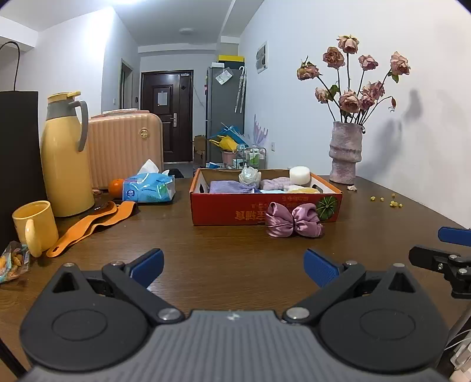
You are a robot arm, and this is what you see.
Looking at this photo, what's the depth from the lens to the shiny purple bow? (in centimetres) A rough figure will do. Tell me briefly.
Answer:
Somewhere near 40 centimeters.
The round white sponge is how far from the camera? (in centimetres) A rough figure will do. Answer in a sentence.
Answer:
The round white sponge sits about 58 centimeters away.
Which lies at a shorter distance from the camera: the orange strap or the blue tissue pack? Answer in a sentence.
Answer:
The orange strap is closer to the camera.
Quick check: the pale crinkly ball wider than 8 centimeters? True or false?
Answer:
False
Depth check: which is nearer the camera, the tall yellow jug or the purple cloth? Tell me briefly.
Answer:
The tall yellow jug, by the look of it.
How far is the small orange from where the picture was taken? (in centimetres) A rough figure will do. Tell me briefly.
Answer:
Maybe 55 centimeters.
